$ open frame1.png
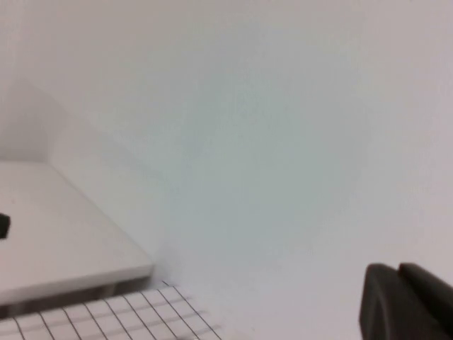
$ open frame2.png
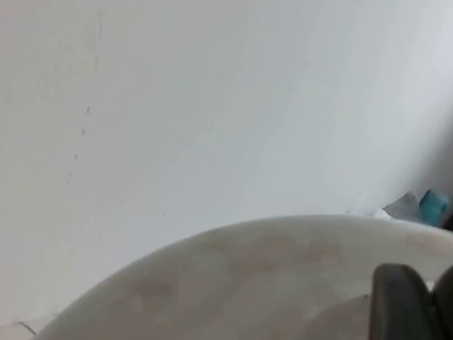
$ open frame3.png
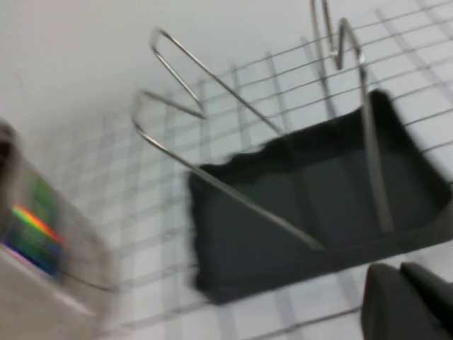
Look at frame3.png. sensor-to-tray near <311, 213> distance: 13.9 in
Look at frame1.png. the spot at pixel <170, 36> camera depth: 31.6 in
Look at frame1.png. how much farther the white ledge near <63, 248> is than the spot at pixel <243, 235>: 4.8 in
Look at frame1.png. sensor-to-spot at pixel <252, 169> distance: 27.0 in
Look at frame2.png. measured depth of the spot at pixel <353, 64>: 31.7 in
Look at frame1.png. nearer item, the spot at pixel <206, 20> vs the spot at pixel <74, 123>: the spot at pixel <206, 20>
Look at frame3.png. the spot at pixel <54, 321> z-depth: 13.9 in
